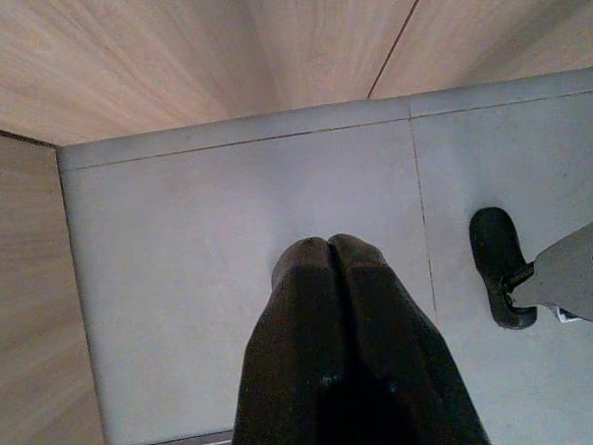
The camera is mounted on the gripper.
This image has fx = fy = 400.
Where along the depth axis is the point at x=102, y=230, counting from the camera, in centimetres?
Roughly 67.1 centimetres from the viewpoint.

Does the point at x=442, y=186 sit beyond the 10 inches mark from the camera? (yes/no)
Yes.

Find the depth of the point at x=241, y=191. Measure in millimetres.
Around 658 millimetres.

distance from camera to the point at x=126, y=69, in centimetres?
That's 37.4 centimetres.

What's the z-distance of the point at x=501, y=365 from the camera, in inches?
25.4 inches.

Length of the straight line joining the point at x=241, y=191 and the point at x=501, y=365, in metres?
About 0.515 metres.

